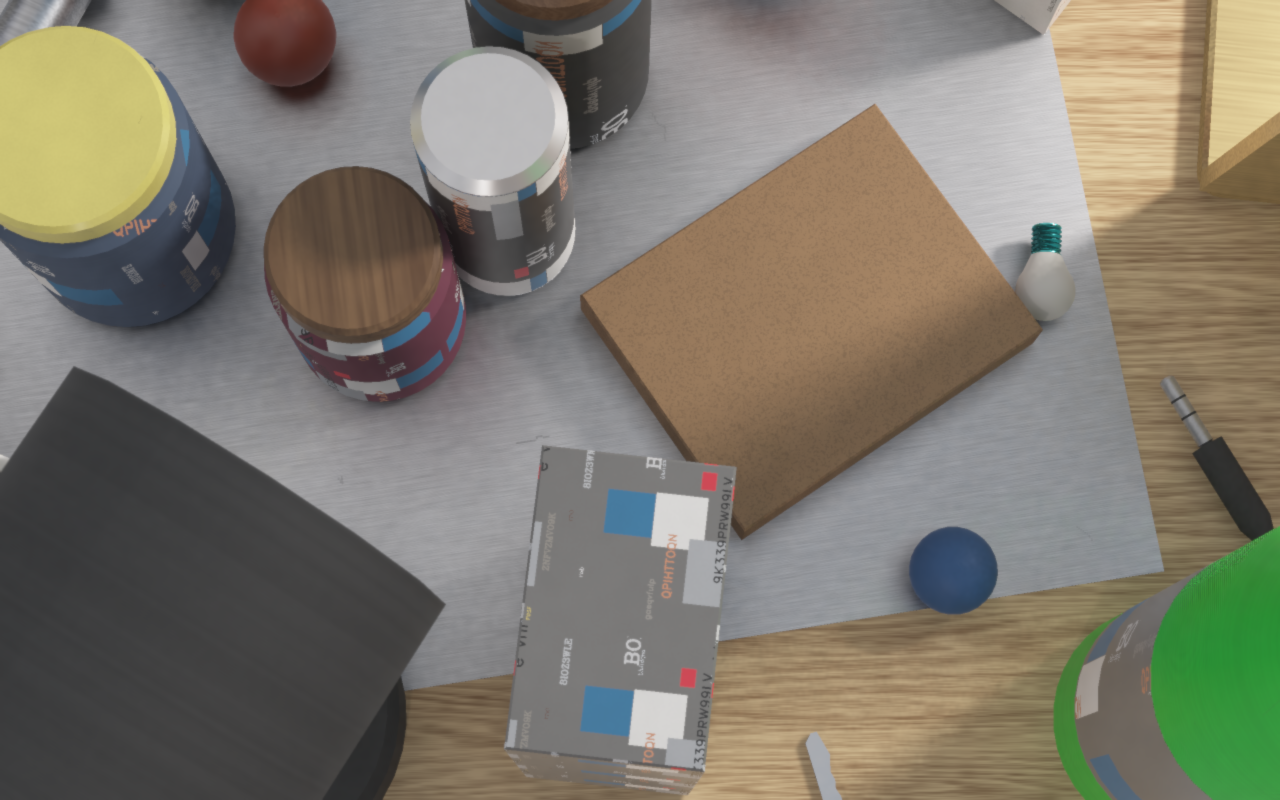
For the bulb at column 1046, row 276 versus the can at column 497, row 167, the deeper object is the bulb.
The 3D distance between the surface at column 1209, row 83 and the plug at column 1221, row 468 comes to 6.1 in.
The 3D distance between the bulb at column 1046, row 276 and the can at column 497, row 167 comes to 9.2 in.
